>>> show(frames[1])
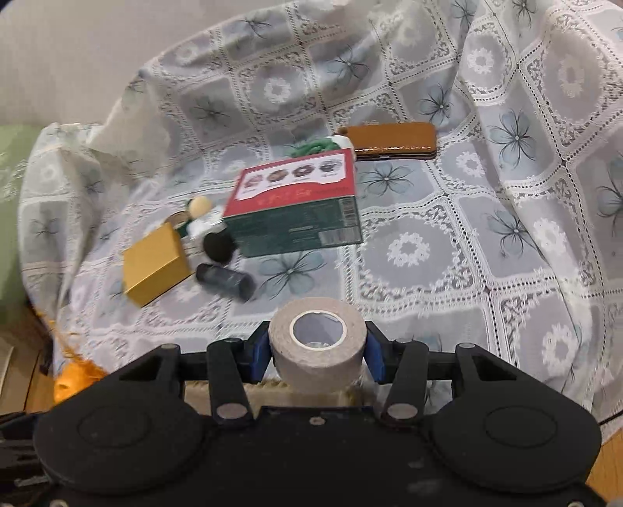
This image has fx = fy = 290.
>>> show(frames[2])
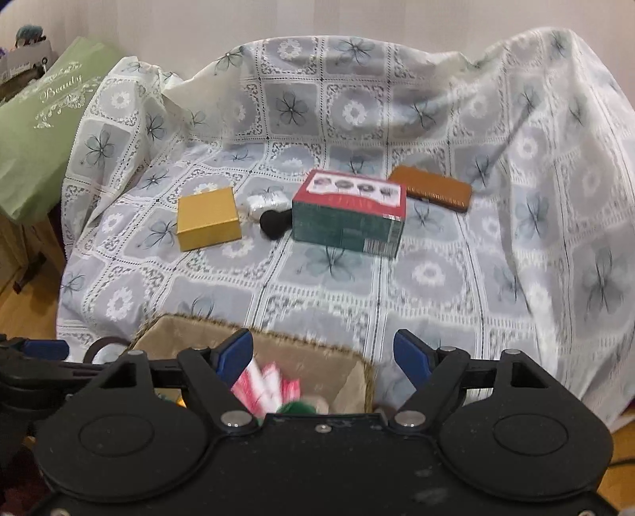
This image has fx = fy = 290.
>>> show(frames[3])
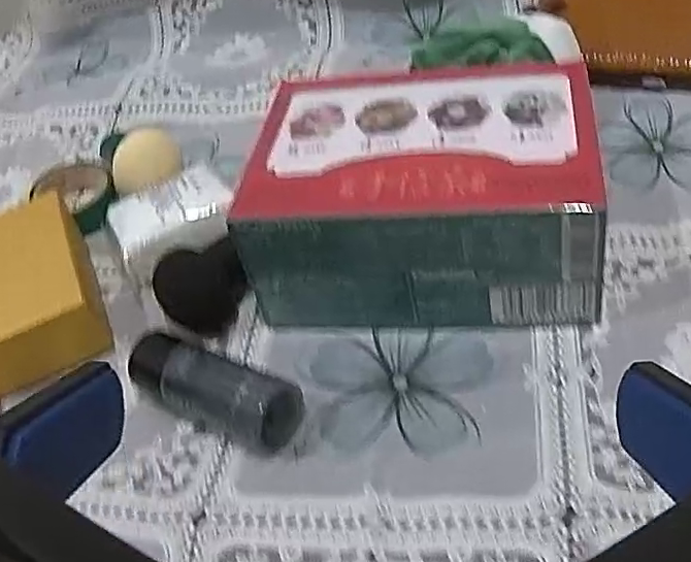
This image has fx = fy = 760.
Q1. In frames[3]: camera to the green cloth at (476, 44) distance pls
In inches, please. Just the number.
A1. 13.5

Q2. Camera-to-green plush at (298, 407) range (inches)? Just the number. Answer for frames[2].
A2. 8.1

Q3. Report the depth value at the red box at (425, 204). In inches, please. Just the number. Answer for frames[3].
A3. 10.3

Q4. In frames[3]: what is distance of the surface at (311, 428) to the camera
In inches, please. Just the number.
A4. 11.0

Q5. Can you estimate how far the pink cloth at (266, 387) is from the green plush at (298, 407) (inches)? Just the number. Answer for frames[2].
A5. 2.0

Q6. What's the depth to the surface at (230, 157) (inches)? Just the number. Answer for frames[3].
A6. 16.2

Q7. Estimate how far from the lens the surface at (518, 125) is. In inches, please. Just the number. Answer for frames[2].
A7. 16.2

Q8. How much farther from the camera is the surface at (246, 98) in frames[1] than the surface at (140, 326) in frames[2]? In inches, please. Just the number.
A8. 4.8

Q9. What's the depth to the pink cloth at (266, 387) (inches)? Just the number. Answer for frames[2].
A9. 9.7

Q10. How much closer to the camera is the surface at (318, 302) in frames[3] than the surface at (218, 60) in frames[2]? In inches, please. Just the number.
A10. 5.5

